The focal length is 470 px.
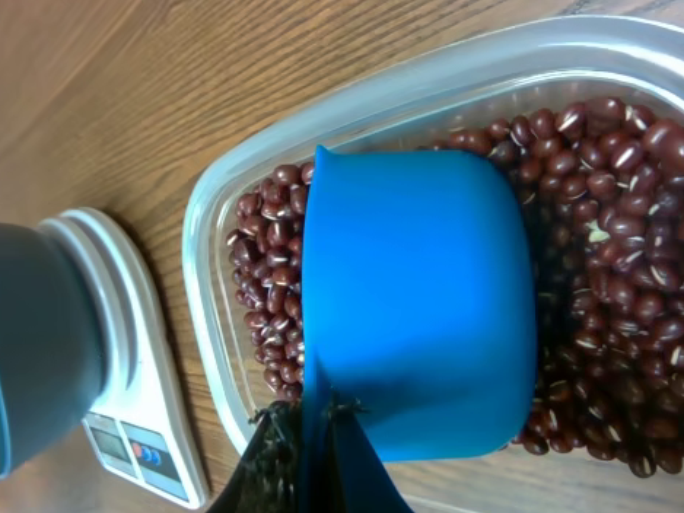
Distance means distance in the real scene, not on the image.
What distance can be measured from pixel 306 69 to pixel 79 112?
0.738 ft

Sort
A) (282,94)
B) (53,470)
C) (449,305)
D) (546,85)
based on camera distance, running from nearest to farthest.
1. (449,305)
2. (546,85)
3. (282,94)
4. (53,470)

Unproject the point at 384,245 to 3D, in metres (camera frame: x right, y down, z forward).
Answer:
(0.009, -0.002, 0.098)

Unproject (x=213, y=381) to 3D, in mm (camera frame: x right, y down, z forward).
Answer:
(-45, 44, 165)

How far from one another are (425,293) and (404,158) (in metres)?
0.04

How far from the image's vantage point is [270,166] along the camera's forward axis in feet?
0.44

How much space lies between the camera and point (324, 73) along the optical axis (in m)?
0.20

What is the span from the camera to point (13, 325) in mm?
243

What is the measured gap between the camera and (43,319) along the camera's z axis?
10.12 inches

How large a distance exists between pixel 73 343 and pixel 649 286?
28.5cm

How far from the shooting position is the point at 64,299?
27.4cm

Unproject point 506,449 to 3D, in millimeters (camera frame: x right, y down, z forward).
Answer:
(62, 73, 182)

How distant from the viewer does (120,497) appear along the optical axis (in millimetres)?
430

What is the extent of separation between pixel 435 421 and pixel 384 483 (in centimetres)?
3.6

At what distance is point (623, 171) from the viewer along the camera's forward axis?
10.4cm

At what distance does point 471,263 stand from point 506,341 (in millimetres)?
17

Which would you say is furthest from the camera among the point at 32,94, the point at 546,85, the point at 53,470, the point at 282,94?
the point at 53,470

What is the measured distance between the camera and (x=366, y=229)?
99mm

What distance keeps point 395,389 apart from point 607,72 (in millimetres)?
85

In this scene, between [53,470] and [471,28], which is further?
[53,470]

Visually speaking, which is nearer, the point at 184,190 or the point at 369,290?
the point at 369,290

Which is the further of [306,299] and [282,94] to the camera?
[282,94]

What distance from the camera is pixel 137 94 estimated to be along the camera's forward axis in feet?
0.95
